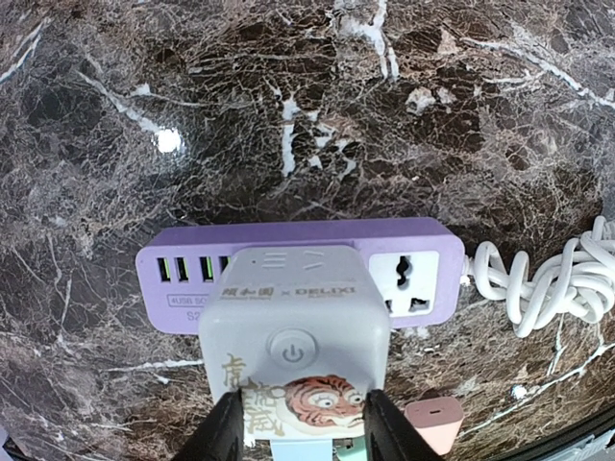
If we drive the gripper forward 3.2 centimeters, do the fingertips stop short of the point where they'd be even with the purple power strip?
Yes.

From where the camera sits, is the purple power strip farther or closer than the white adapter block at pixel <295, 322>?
Farther.

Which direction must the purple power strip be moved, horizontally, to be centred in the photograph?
Right.

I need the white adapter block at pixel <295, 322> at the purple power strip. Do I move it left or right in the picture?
Left.

